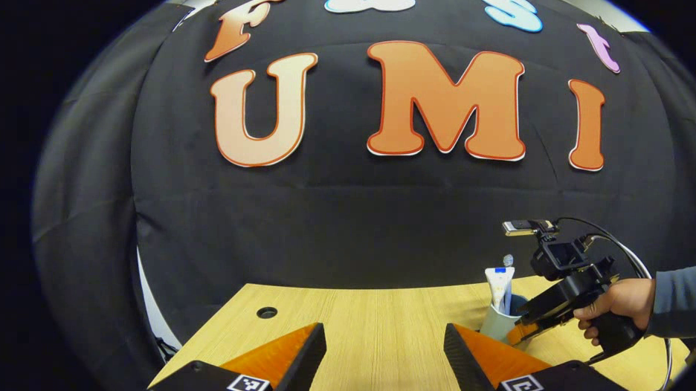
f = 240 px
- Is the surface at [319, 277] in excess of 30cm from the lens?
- Yes.
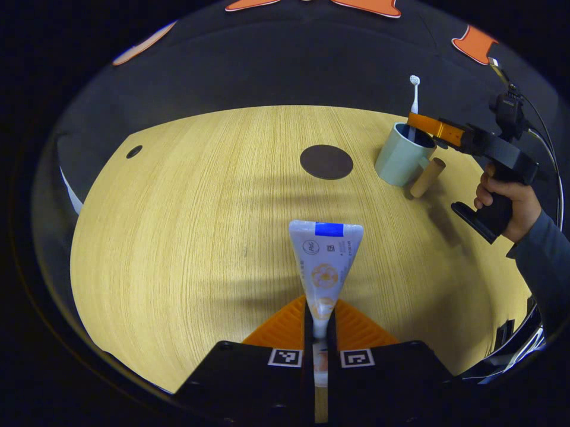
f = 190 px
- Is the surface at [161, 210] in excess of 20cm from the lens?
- Yes.
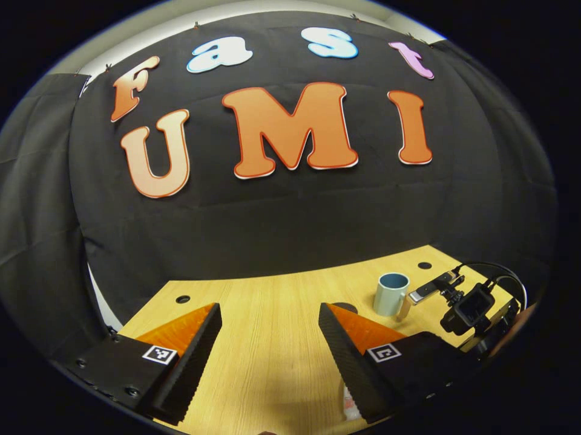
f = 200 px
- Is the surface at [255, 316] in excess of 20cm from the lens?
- Yes.
